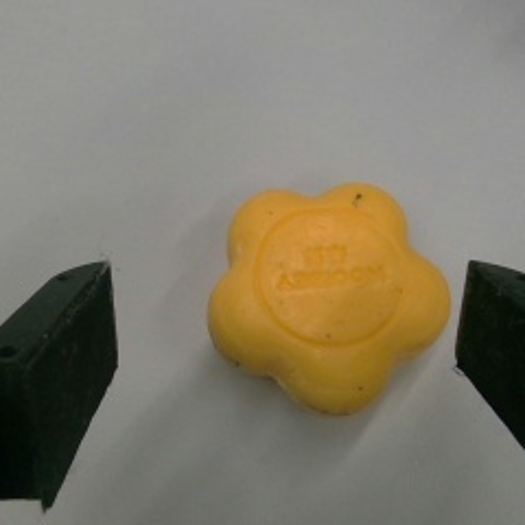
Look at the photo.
Q: How wide is the yellow flower-shaped soap, so I know how far to open the claw?
A: 6.1 cm.
Q: I'd like the distance from the camera to the yellow flower-shaped soap.
A: 11.7 cm.
